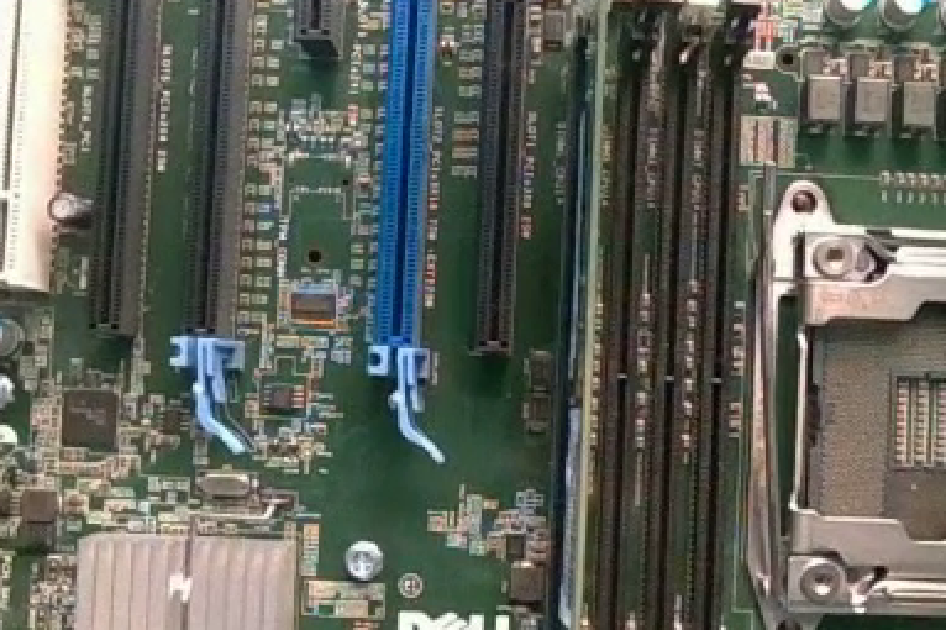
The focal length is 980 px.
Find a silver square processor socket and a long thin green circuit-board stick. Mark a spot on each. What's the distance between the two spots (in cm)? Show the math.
Silver square processor socket: at (929, 413), depth ≈ 21.4 cm
Long thin green circuit-board stick: at (579, 386), depth ≈ 19.4 cm
Offset across the image ≈ 7.9 cm
Depth offset = 21.4 - 19.4 = 2.0 cm
Total distance = √(offset across the image² + depth offset²) = √(7.9² + 2.0²) = 8.1 cm
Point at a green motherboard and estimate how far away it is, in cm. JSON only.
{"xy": [347, 510], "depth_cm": 21.3}
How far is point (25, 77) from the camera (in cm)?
20.2
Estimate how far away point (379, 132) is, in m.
0.216
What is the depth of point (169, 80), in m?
0.215
